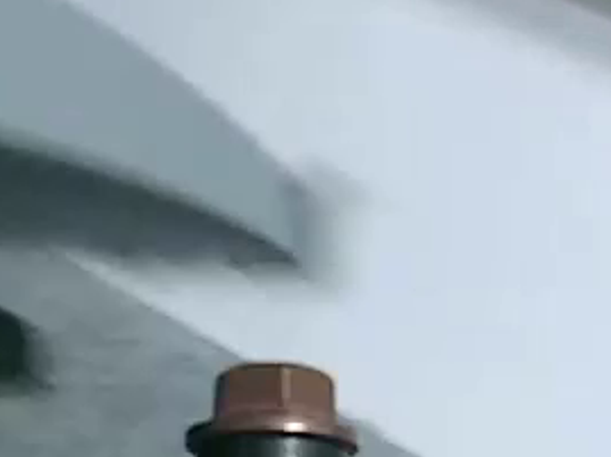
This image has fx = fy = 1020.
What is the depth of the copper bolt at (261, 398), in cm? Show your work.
True span: about 1.6 cm
Edge pixels: (214, 392), (337, 410)
Apparent span = sqrt((337 - 214)^2 + (410 - 392)^2) = 124 px
Depth = focal length * true span / apparent span = 1020 * 1.6 / 124 = 13.2 cm
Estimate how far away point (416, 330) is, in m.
0.500
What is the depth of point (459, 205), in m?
0.478
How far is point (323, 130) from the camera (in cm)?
49.9
